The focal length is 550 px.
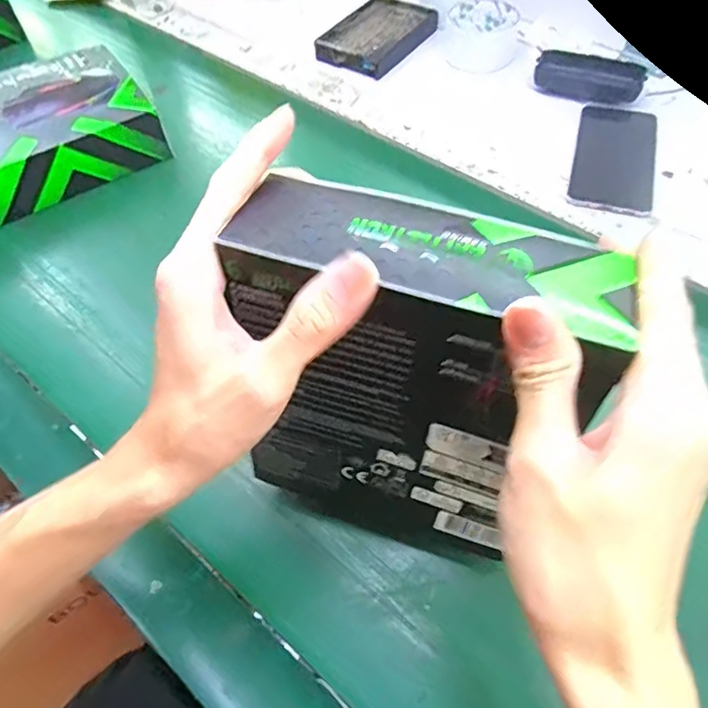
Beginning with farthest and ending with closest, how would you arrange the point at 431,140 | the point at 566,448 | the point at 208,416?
the point at 431,140, the point at 208,416, the point at 566,448

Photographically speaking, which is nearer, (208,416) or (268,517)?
(208,416)

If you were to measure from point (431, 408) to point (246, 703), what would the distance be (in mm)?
202

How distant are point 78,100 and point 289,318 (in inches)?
18.48

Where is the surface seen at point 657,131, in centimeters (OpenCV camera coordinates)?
(30.2, -22.2, 54.9)

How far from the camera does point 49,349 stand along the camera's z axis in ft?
1.782

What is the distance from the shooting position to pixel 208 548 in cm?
37.4

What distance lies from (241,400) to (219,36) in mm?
661

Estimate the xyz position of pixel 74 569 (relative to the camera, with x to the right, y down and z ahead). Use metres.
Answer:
(-0.131, 0.101, 0.259)

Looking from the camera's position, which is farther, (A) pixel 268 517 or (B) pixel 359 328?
(A) pixel 268 517

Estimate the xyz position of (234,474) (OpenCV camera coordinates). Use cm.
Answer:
(-8.0, 8.1, 36.8)

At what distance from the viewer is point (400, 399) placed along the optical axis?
248mm

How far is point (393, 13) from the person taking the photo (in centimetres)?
67.7

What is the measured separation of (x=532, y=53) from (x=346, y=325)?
22.38 inches

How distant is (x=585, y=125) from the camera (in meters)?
0.564

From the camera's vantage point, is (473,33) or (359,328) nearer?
(359,328)

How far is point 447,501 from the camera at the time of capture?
292mm

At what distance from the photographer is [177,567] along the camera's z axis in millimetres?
344

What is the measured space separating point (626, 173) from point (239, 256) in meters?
0.450

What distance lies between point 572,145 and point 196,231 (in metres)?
0.462

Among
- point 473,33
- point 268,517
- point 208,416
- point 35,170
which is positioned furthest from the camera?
point 473,33

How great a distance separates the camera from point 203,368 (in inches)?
8.44

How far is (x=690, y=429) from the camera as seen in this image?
0.580ft
